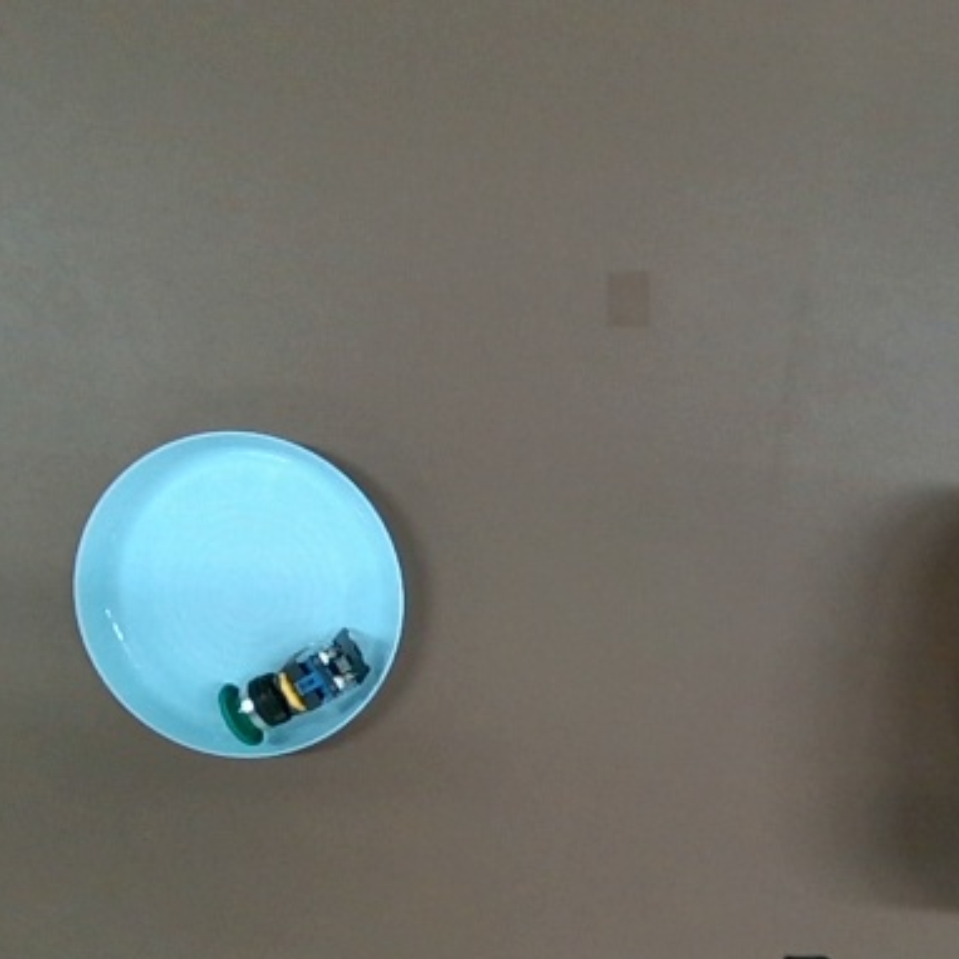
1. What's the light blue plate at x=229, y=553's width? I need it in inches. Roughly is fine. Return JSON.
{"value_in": 7}
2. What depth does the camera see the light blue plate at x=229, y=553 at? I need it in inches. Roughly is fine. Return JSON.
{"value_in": 22}
